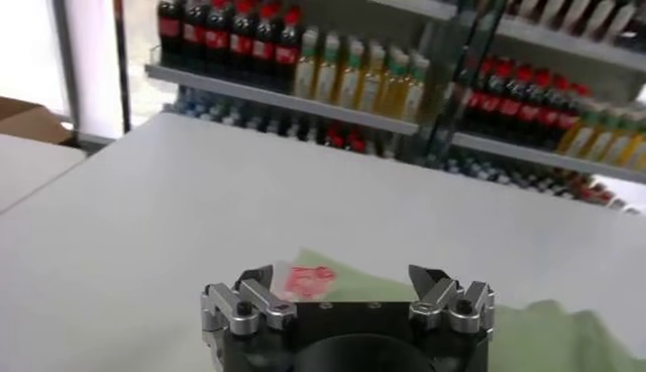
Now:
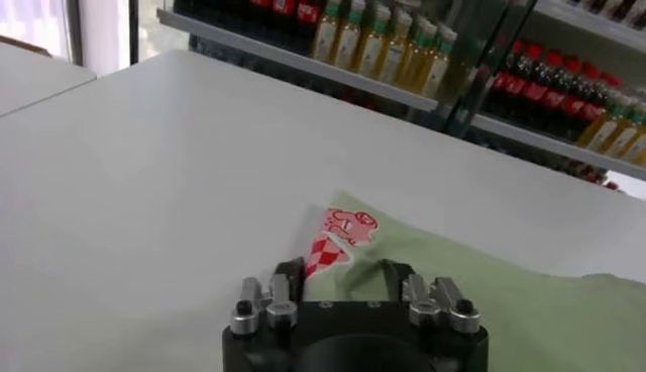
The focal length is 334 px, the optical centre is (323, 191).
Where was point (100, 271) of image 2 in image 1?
[95, 345]
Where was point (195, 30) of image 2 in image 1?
[182, 81]
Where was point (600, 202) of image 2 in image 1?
[569, 216]
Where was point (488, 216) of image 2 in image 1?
[455, 246]
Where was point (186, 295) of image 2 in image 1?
[170, 359]
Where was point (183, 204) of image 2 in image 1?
[167, 271]
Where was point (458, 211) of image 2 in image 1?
[426, 244]
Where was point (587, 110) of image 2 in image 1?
[562, 120]
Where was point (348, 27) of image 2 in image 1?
[325, 65]
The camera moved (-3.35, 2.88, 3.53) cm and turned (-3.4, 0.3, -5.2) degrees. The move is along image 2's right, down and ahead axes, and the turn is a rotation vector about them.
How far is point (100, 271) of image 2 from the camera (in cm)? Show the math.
Match in image 1: (95, 345)
Lens distortion: small
Without the rotation = (95, 345) rotated by (3.4, -0.3, 5.2) degrees = (86, 301)
Disparity in y = 301 - 271 = 30 px
Pixels from centre = 301 - 191 = 110 px
Depth = (focal length * move down - pixels from centre * move ahead) / disparity = (334 * 2.88 - 110 * 3.53) / 30 = (961.92 - 388.3) / 30 = 573.62 / 30 = 19.1 cm
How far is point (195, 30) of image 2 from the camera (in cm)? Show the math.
Match in image 1: (182, 81)
Lens distortion: small
Without the rotation = (182, 81) rotated by (3.4, -0.3, 5.2) degrees = (188, 45)
Disparity in y = 45 - 30 = 15 px
Pixels from centre = 45 - 191 = -146 px
Depth = (focal length * move down - pixels from centre * move ahead) / disparity = (334 * 2.88 - (-146) * 3.53) / 15 = (961.92 - (-515.38)) / 15 = 1477.3 / 15 = 98.5 cm
